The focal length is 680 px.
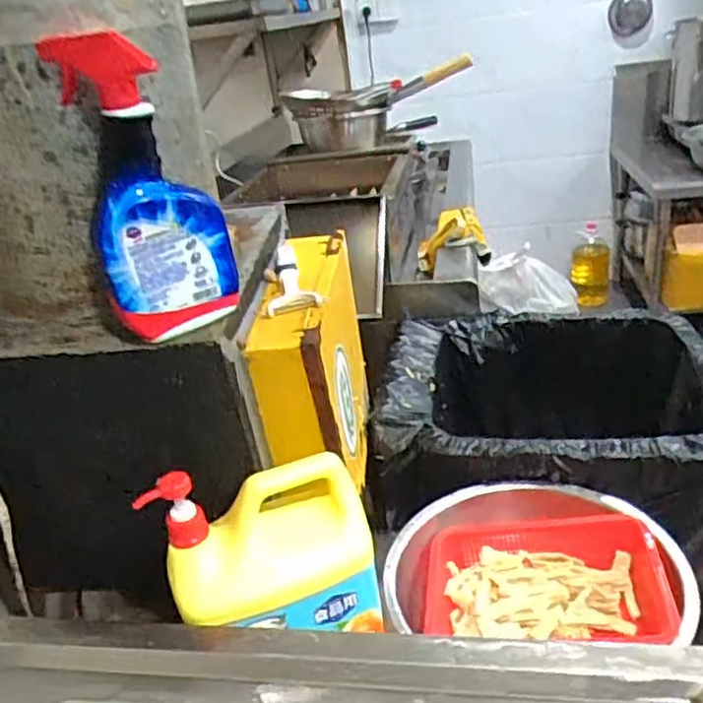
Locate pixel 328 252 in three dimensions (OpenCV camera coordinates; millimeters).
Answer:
(-31, -132, 912)

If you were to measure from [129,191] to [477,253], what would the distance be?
1.051m

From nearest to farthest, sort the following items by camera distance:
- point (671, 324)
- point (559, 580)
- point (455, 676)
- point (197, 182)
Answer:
1. point (455, 676)
2. point (197, 182)
3. point (559, 580)
4. point (671, 324)

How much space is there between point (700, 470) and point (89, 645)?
750 millimetres

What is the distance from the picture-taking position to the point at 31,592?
3.178ft

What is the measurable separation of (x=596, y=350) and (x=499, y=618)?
0.633 metres

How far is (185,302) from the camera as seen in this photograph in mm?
673

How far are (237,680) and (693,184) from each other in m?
2.475

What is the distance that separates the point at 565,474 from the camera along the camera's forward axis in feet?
3.003

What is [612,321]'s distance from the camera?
126.9 centimetres

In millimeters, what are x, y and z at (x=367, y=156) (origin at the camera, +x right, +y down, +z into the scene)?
(45, -539, 1887)

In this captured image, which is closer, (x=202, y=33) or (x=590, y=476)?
(x=590, y=476)

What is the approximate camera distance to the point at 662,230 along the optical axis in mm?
2506

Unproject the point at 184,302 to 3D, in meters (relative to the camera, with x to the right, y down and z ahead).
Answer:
(-0.164, -0.048, 0.672)

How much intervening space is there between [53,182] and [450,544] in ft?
2.071

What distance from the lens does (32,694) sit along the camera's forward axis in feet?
1.993

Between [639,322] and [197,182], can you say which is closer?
[197,182]

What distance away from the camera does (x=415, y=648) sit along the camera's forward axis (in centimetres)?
58.0

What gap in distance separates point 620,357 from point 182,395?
0.862m

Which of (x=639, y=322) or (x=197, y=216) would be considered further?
(x=639, y=322)

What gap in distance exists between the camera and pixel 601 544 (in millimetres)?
854

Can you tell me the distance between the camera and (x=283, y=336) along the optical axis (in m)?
0.726

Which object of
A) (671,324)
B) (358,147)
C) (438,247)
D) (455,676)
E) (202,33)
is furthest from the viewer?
(202,33)
